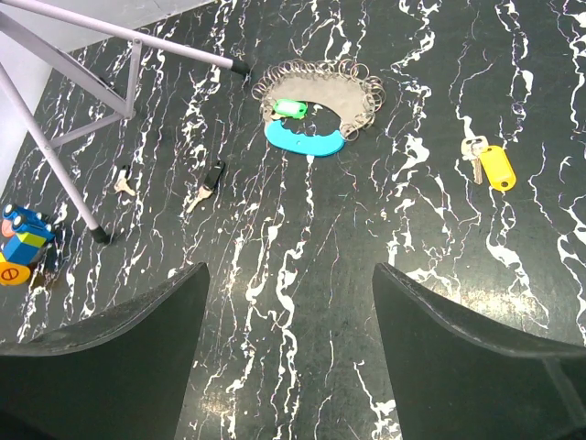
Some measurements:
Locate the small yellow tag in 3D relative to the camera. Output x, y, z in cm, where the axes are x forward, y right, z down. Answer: [35.0, 20.0, -5.5]
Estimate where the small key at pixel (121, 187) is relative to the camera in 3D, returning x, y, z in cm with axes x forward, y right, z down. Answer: [59.1, -28.5, -6.0]
